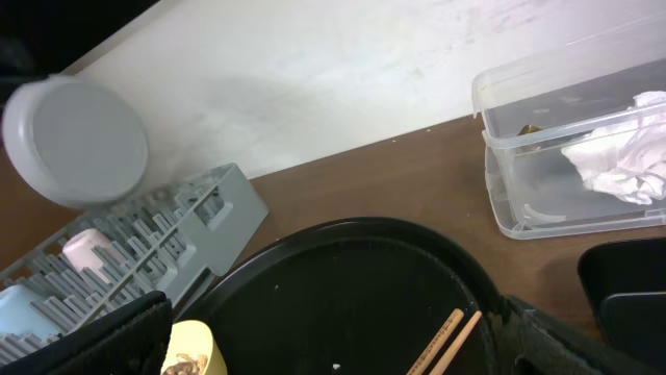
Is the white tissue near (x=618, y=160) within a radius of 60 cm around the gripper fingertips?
Yes

